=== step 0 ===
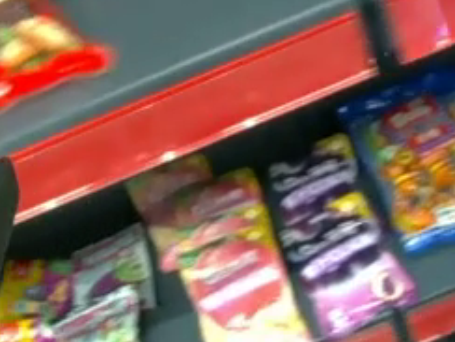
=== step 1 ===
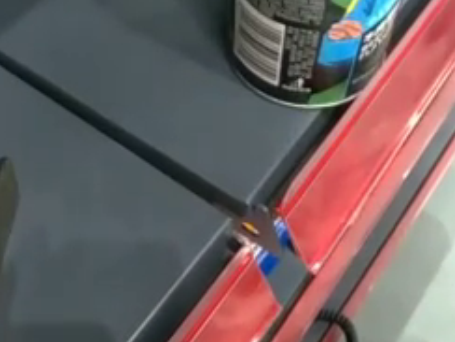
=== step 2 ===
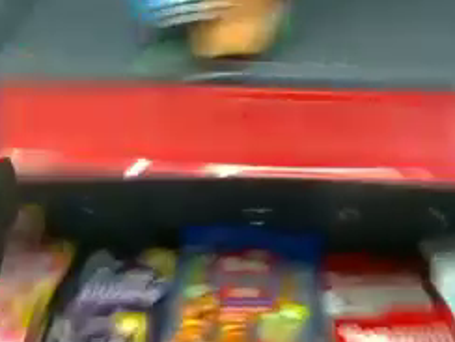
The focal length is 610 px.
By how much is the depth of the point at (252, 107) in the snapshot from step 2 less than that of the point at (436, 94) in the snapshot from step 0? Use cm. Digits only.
51.4
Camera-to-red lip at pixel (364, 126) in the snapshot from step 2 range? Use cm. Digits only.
27.9
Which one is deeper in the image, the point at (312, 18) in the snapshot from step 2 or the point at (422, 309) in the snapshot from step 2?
point at (422, 309) in the snapshot from step 2
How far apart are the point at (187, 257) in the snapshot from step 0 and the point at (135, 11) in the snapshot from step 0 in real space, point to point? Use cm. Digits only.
38.7
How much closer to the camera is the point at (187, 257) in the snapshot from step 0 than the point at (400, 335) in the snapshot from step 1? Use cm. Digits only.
33.0
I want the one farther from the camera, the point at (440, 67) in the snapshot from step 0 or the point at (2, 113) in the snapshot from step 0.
point at (440, 67) in the snapshot from step 0
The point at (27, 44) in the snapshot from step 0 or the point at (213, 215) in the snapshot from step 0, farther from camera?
point at (213, 215) in the snapshot from step 0
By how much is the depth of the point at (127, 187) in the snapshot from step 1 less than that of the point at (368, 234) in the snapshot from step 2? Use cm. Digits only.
51.6
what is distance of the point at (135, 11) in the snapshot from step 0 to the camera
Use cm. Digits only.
41.6
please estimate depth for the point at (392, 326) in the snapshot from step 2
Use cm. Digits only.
62.8
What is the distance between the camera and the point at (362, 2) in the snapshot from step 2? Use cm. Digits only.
35.3
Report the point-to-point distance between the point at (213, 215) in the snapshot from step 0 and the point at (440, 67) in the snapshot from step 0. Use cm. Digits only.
35.4
